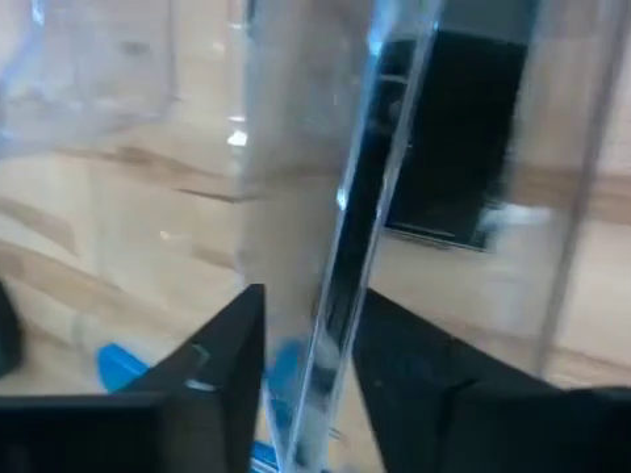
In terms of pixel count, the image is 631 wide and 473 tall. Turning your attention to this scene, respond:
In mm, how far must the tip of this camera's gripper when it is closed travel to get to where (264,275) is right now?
141

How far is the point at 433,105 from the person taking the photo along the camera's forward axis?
0.176 meters

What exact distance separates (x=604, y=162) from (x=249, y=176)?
0.158m

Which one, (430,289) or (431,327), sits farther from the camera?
(430,289)

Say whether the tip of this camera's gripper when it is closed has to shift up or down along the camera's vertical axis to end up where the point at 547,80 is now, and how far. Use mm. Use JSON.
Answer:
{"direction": "up", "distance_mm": 76}

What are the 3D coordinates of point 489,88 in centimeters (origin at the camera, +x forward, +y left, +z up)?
(17.0, -6.6, 5.7)

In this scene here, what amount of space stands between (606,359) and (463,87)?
122 mm

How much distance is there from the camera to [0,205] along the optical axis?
37.1 centimetres

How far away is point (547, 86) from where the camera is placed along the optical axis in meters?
0.165

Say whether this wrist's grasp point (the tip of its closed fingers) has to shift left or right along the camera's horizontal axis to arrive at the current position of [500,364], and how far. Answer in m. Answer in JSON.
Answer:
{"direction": "right", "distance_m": 0.029}

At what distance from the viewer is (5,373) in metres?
0.433

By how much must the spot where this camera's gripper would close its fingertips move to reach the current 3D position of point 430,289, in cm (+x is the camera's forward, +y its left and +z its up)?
(9.6, -5.3, -0.6)

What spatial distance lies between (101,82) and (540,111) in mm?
252

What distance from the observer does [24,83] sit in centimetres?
30.6

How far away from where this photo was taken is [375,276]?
0.216m

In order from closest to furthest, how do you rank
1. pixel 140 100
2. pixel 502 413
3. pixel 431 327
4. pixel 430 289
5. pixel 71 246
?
1. pixel 502 413
2. pixel 431 327
3. pixel 430 289
4. pixel 140 100
5. pixel 71 246

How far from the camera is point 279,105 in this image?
0.213m

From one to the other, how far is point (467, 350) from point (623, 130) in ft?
0.427

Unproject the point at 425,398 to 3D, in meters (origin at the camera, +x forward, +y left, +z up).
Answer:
(0.070, -0.017, -0.026)

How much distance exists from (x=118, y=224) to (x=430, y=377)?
0.930 feet

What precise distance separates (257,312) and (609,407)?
0.061 m

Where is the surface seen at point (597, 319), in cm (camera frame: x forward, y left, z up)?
(17.8, -11.1, -3.3)

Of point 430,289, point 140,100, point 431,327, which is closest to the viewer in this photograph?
point 431,327

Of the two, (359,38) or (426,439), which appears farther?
(359,38)

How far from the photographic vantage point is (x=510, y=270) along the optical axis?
0.615ft

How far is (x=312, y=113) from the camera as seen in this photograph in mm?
206

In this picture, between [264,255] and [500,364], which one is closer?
[500,364]
